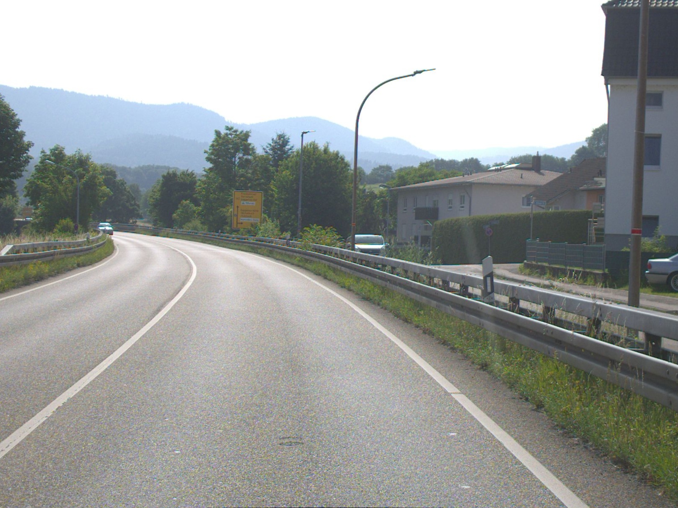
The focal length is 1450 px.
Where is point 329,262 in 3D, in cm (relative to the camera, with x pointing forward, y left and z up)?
(4989, 34, -28)

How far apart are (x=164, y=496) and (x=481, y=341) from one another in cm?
1022

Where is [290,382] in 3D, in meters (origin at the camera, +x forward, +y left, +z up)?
(14.61, 0.49, -1.29)

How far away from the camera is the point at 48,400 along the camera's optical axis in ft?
42.5

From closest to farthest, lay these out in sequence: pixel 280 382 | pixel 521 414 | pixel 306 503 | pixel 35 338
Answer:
pixel 306 503, pixel 521 414, pixel 280 382, pixel 35 338

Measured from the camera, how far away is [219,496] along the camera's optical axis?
848 centimetres

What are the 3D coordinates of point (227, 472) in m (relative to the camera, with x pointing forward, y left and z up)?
(9.24, 0.71, -1.38)

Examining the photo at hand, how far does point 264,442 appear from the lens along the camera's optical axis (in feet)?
34.6

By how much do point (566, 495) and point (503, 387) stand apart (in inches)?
232

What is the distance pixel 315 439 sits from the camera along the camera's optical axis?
35.2ft

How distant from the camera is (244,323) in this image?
77.0 ft

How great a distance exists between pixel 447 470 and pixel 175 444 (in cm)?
211

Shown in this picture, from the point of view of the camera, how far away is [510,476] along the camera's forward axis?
9236mm

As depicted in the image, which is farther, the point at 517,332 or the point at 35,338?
the point at 35,338

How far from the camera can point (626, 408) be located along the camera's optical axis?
10382 millimetres

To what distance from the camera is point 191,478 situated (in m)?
8.98

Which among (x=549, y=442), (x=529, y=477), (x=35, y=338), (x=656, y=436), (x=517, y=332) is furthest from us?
(x=35, y=338)

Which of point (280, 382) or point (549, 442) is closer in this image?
point (549, 442)

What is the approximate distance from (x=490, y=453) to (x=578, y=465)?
2.17 ft

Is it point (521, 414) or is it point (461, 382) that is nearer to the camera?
point (521, 414)

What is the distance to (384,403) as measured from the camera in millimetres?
13029

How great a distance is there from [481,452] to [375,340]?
10034 millimetres

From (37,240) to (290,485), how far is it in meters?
38.0
